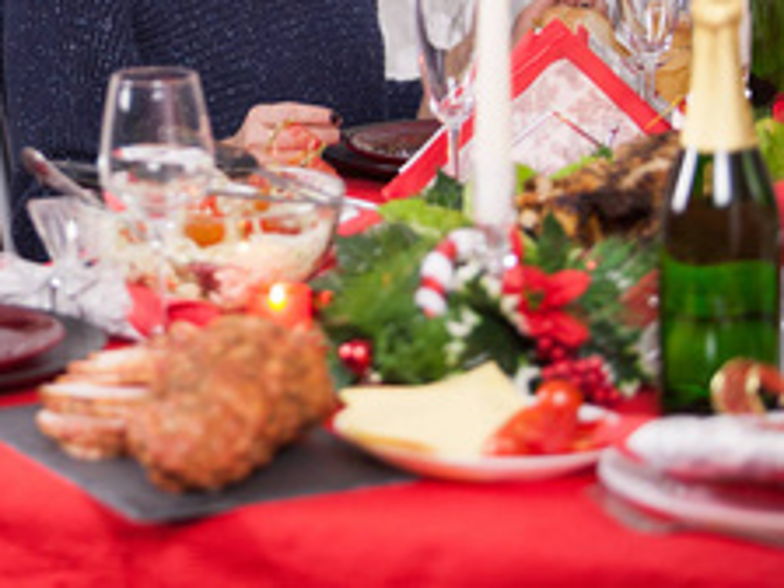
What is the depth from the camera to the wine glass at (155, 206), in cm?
248.9
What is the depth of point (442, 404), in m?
2.24
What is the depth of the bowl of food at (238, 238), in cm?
258.2
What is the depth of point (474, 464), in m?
2.17
